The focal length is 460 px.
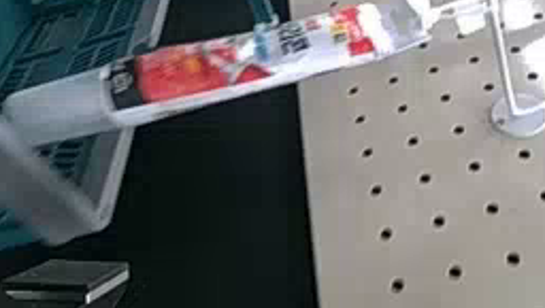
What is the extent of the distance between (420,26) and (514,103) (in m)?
0.086

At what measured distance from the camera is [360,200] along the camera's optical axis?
263 mm

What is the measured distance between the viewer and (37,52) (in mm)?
451

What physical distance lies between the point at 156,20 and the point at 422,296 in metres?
0.323

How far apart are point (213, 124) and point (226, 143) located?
0.096 feet

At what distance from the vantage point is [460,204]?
0.786 ft

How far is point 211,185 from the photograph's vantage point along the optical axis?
0.362m

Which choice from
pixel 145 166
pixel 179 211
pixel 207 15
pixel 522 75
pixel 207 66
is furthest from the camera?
pixel 207 15

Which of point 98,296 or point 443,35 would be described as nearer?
point 98,296

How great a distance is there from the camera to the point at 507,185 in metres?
0.237

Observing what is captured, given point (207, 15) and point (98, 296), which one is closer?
point (98, 296)

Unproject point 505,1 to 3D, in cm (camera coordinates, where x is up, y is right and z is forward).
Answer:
(11.8, 18.0, 32.8)

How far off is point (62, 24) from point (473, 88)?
0.389 m

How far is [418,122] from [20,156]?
215 mm

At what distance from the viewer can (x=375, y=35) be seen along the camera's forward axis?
0.683 ft

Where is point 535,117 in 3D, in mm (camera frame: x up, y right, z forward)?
(21, 154, 252)

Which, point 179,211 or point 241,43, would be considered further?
point 179,211

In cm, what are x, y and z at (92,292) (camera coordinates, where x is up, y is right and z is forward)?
(-3.9, -5.0, 14.1)

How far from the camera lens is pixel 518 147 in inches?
9.76

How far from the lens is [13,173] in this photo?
23.8cm

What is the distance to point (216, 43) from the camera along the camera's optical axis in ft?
0.750

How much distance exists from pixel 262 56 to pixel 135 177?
21.7 cm

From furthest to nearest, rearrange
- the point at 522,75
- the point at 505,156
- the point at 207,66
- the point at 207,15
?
the point at 207,15 → the point at 522,75 → the point at 505,156 → the point at 207,66
